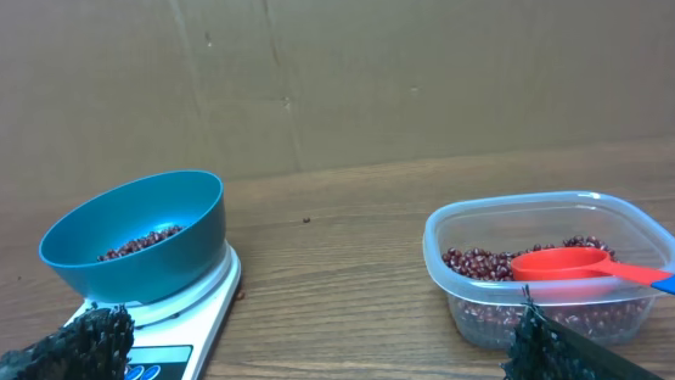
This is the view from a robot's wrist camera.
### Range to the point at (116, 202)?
42.3 cm

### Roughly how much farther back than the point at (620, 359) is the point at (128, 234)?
36.0 cm

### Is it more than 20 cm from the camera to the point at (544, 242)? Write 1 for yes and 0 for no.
1

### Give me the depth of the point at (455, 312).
28.7 cm

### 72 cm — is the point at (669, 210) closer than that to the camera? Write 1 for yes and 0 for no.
1

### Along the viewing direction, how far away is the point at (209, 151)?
65.8 cm

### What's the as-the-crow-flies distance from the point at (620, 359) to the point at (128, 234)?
45.8 cm

